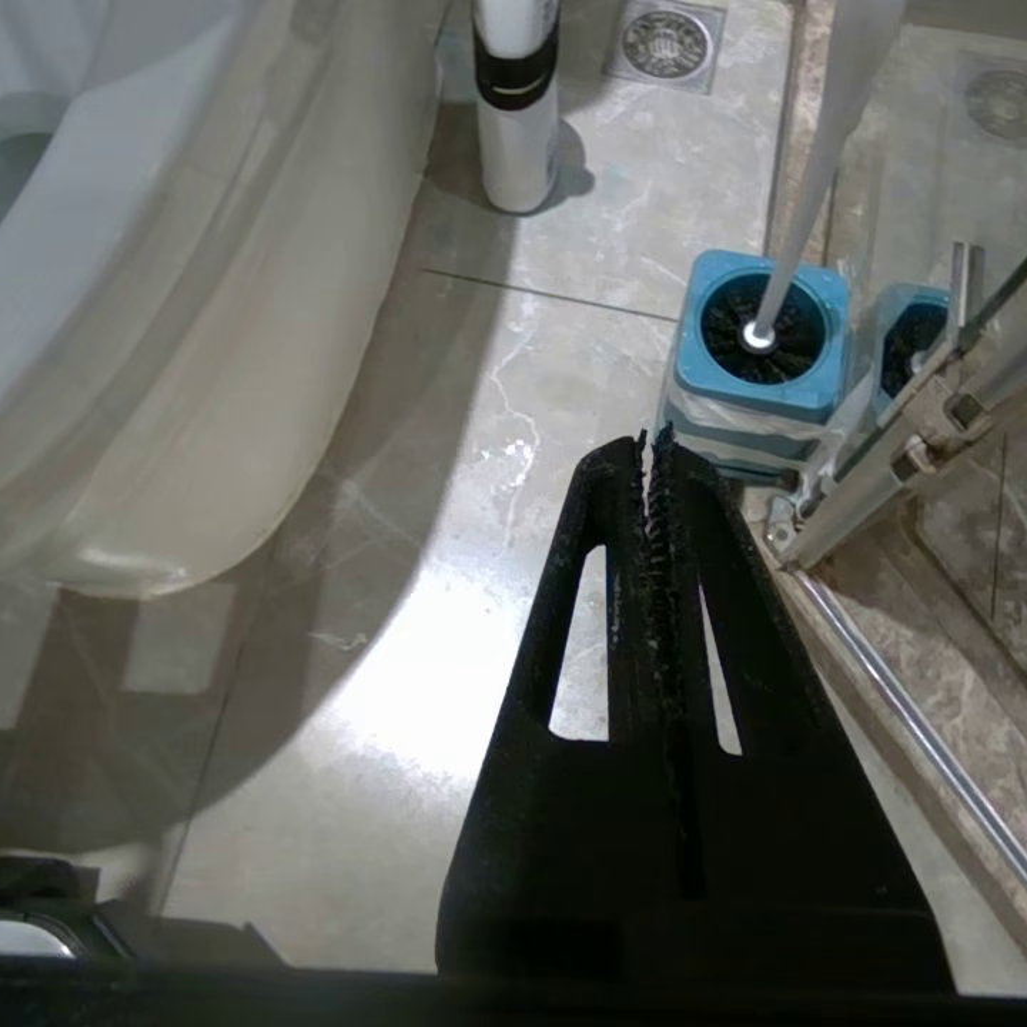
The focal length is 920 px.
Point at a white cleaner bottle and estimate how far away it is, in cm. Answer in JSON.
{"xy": [512, 190], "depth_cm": 67.9}
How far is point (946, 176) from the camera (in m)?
0.709
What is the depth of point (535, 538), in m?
0.640
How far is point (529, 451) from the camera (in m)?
0.656
